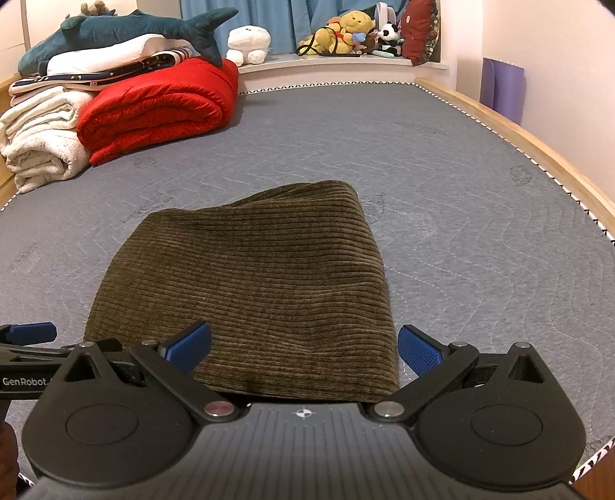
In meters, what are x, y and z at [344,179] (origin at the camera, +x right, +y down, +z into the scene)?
(0.074, -0.148, 0.531)

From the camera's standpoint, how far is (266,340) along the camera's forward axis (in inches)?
9.45

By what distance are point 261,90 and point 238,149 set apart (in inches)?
29.82

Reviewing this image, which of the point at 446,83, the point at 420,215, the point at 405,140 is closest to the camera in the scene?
the point at 420,215

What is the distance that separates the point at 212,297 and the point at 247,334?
0.197 ft

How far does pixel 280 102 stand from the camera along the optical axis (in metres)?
1.011

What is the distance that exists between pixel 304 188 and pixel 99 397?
316 millimetres

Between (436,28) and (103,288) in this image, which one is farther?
(436,28)

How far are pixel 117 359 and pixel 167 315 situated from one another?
204mm

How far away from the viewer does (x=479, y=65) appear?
3.405 feet

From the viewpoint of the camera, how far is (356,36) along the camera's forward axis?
3.774ft

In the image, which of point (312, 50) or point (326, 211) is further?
point (312, 50)

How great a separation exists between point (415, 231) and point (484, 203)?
178 millimetres

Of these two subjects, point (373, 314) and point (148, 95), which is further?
point (148, 95)

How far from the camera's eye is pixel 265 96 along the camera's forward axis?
112.9 centimetres

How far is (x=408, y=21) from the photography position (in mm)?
1011

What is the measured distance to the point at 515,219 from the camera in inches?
16.05

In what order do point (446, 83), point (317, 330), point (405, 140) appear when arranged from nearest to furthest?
point (317, 330)
point (405, 140)
point (446, 83)

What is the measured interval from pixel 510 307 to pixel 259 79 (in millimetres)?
1372

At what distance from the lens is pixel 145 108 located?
0.709m

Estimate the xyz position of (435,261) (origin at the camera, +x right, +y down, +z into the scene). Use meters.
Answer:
(0.176, 0.006, 0.361)

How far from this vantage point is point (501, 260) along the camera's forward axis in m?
0.347

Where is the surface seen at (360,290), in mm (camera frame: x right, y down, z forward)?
(52, 32, 270)
